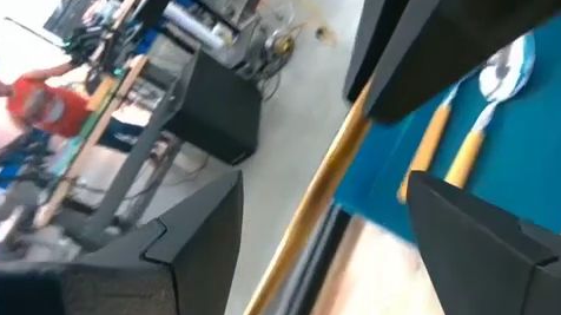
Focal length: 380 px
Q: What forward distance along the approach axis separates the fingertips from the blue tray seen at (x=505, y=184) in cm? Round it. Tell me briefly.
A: I'd say 16 centimetres.
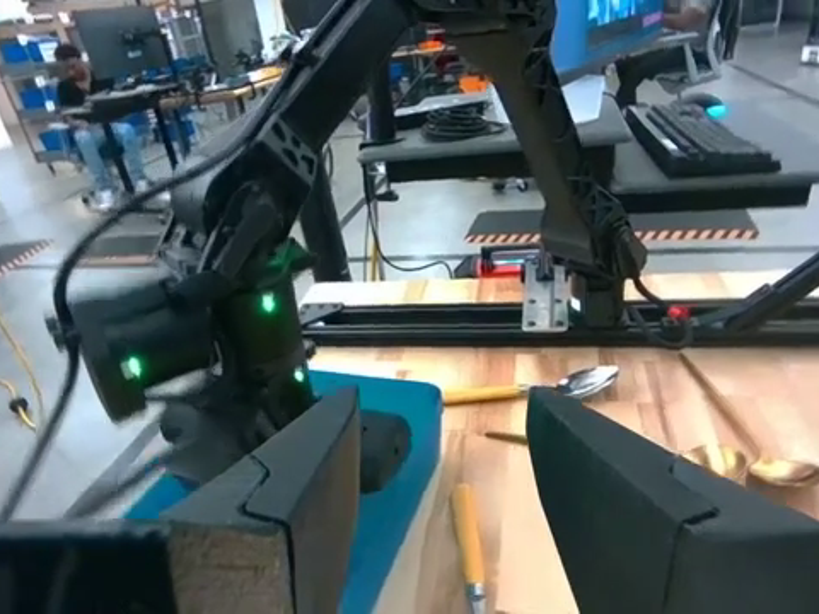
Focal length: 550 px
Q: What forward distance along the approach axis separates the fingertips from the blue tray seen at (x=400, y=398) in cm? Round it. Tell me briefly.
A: I'd say 34 centimetres.
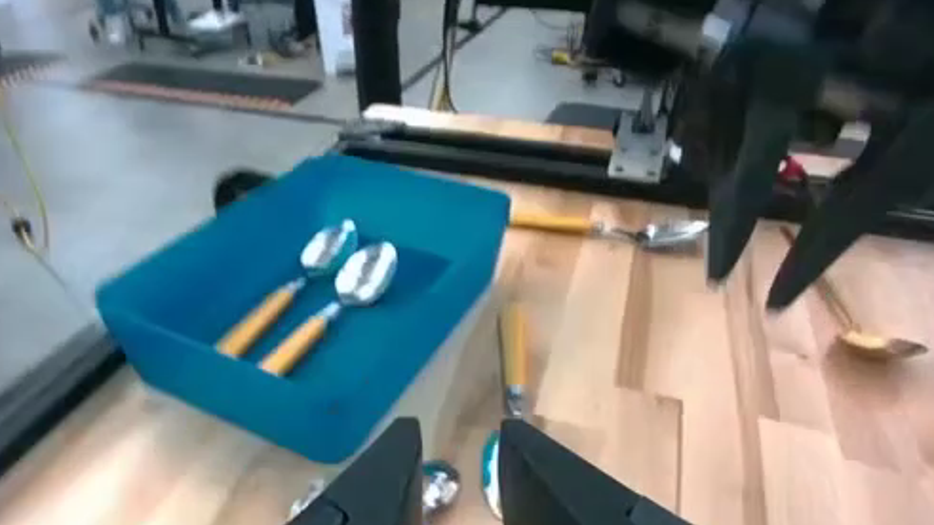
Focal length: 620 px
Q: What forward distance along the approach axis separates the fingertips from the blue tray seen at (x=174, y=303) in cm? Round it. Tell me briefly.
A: I'd say 32 centimetres.
